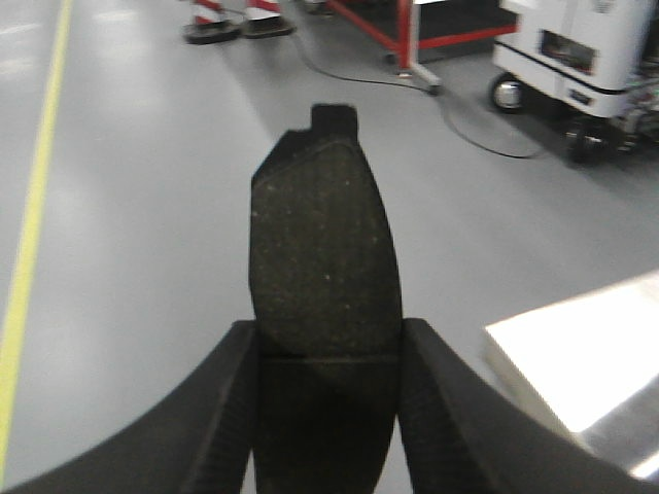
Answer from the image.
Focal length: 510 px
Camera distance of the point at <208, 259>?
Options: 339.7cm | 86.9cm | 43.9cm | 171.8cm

171.8cm

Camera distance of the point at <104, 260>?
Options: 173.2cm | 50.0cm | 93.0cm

173.2cm

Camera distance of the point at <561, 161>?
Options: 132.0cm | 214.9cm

214.9cm

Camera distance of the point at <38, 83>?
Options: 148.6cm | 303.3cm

303.3cm

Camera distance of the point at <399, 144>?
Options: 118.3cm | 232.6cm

232.6cm

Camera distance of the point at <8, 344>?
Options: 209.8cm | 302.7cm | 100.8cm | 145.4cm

145.4cm

